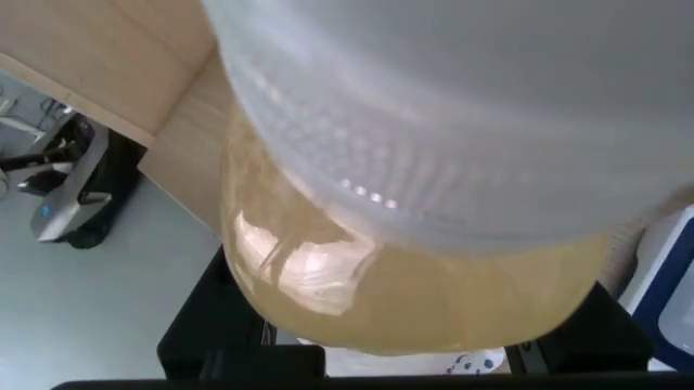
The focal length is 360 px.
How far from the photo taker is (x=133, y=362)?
48.91 inches

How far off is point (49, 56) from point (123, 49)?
0.079m

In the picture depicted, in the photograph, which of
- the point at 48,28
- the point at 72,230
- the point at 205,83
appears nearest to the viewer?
the point at 48,28

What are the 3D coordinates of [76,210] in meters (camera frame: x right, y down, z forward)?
(-1.033, 0.069, 1.339)

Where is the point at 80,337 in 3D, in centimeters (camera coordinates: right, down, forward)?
(-103.2, 56.3, 135.7)

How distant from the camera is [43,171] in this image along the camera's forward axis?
141.0cm

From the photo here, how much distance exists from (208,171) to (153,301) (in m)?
1.096

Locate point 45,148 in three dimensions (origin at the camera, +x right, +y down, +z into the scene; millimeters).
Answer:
(-1255, -182, 1457)

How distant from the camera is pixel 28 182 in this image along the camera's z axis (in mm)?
1436

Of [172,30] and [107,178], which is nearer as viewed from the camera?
[172,30]

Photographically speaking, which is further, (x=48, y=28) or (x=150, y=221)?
(x=150, y=221)

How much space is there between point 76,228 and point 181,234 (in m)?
0.416

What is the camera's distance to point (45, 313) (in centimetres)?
146.6

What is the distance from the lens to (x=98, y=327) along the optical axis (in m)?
1.345

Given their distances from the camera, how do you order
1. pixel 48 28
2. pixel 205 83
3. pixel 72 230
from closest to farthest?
pixel 48 28 → pixel 205 83 → pixel 72 230

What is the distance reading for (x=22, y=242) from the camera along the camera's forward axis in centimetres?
167.8

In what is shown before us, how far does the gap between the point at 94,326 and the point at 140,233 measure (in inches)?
15.11

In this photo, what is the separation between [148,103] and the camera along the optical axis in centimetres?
51.5

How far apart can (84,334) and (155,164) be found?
1.281 metres

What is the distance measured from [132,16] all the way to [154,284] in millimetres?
1144

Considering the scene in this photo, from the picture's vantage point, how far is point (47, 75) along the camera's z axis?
1.374ft

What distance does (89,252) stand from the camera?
1.500m
